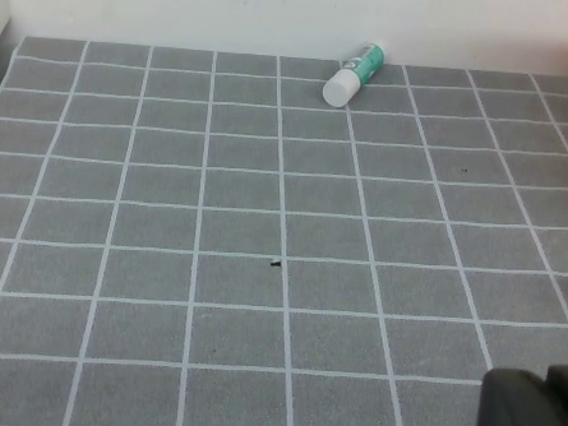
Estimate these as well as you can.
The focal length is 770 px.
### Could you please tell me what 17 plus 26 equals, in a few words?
It equals 43

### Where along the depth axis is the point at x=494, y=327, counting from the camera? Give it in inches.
15.1

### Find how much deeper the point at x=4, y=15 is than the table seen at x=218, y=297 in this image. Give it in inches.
6.3

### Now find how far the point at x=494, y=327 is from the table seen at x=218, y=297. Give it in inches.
5.3

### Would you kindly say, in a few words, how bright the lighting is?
Fairly bright and even

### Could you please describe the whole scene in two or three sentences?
A grey surface marked with a grid of white lines fills most of the view. A small green and white tube with a white cap lies near the far edge, in front of a pale background. Part of a dark object, probably the gripper, shows in the bottom right corner.

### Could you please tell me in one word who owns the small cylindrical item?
Unknown

